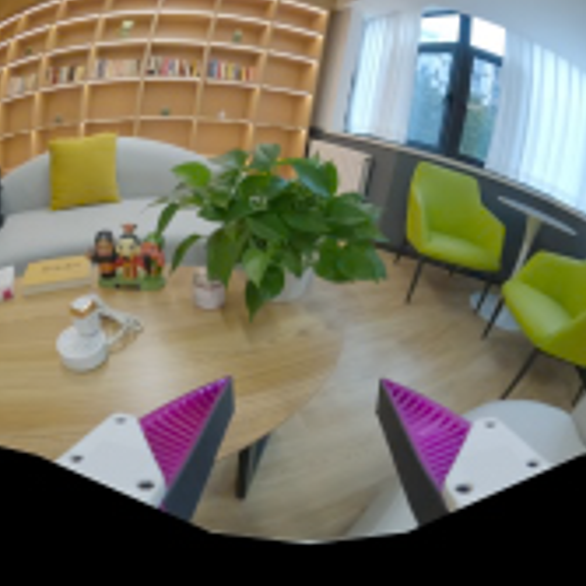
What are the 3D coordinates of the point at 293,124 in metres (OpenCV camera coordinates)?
(-0.018, -1.816, 2.978)

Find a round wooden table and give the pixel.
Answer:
(22, 384)

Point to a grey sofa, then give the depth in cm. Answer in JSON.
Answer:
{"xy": [142, 215], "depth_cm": 116.8}

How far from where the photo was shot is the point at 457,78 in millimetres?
1979

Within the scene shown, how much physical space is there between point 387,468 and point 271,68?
3.386 metres

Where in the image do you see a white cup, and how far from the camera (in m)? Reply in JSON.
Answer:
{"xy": [82, 335], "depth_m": 0.434}

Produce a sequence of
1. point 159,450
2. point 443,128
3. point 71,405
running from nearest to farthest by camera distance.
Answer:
point 159,450 → point 71,405 → point 443,128

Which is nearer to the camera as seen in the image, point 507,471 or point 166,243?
point 507,471

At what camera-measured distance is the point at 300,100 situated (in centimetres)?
282.3

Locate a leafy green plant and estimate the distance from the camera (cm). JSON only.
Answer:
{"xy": [268, 215], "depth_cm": 48.4}

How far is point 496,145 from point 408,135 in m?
0.952

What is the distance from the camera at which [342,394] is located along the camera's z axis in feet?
3.624

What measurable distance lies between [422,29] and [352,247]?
3162 mm

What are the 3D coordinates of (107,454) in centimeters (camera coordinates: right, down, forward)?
(-6.2, 5.5, 7.6)

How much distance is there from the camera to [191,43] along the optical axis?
1.956 m

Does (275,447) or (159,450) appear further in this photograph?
(275,447)

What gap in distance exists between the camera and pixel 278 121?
9.554 ft

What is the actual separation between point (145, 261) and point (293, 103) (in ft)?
9.829

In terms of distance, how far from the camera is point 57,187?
1.088 m

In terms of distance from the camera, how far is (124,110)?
2158mm

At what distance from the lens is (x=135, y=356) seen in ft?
1.566
